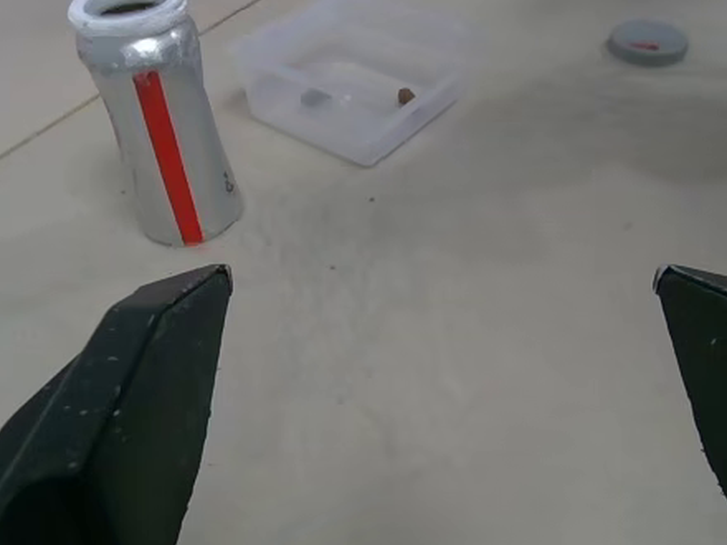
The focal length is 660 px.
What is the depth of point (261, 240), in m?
0.30
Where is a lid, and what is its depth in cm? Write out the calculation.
Position in the image: (646, 42)
Edges: (607, 41), (687, 47)
Apparent size = √((687 - 607)² + (47 - 41)²) = 80 px
Physical size ≈ 5.0 cm
Distance from the camera = focal length · physical size / apparent size = 660 · 5.0 / 80 = 41.2 cm
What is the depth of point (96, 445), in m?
0.06
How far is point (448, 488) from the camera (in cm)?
21.2
